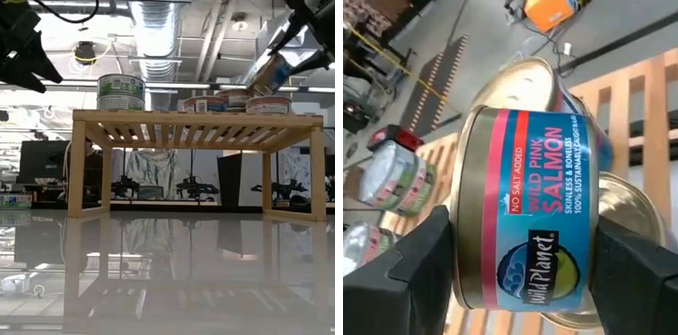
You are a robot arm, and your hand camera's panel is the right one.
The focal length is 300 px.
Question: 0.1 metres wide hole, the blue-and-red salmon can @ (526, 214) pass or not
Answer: Yes.

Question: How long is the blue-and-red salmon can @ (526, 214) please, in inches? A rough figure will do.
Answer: Roughly 3 inches.

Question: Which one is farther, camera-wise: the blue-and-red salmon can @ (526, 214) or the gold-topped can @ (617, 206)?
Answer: The gold-topped can.

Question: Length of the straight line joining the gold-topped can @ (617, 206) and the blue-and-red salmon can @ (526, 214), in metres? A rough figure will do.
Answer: Roughly 0.09 metres.

